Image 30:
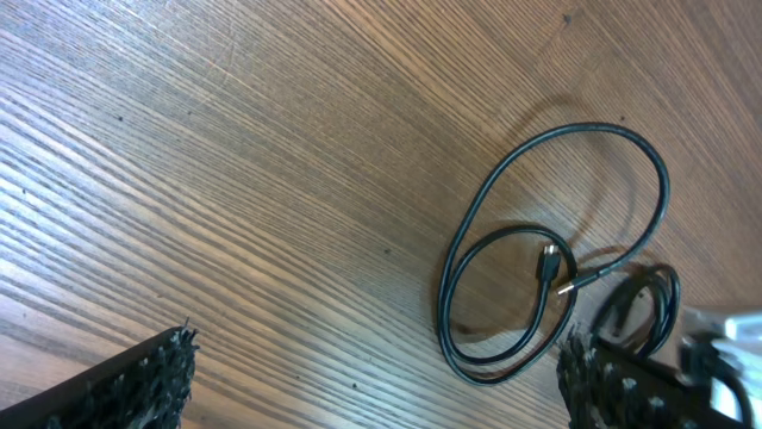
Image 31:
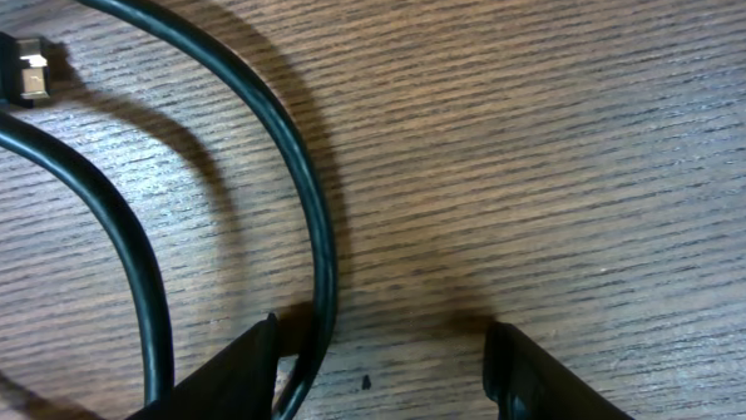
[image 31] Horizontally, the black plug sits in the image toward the left.
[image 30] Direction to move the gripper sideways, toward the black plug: right.
